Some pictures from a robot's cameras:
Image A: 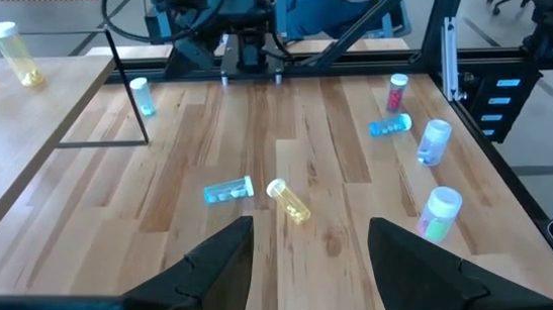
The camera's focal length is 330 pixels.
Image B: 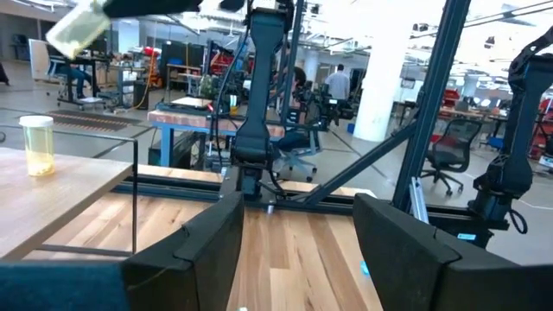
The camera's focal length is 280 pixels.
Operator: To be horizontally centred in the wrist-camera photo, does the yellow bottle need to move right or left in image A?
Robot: right
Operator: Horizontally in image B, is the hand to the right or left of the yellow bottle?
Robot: right
